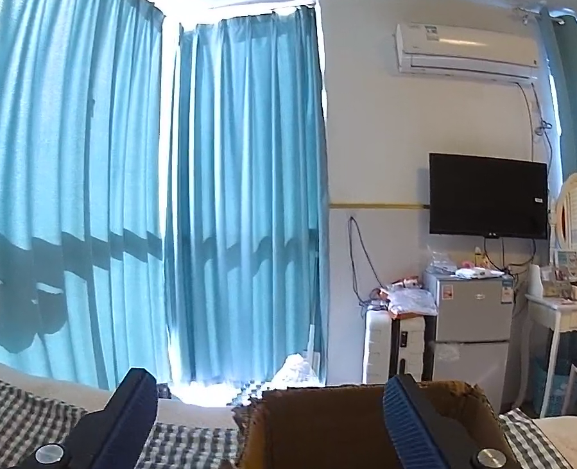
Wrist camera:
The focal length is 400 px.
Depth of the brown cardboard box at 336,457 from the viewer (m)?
Approximately 0.38 m.
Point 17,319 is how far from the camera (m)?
Approximately 1.06 m.
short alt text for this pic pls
Gripper over an open box in a bright bedroom
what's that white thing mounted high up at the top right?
an air conditioner
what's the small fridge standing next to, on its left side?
a black and white suitcase
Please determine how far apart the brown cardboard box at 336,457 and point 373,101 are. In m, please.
Approximately 2.10 m.
